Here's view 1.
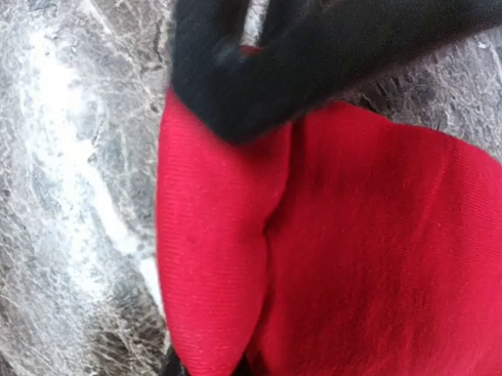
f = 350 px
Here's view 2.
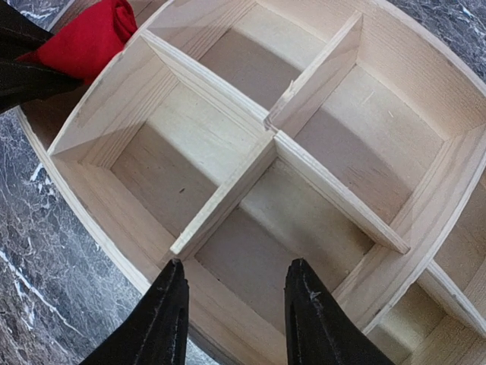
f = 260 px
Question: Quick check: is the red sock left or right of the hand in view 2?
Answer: Left.

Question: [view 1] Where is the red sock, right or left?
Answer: Right.

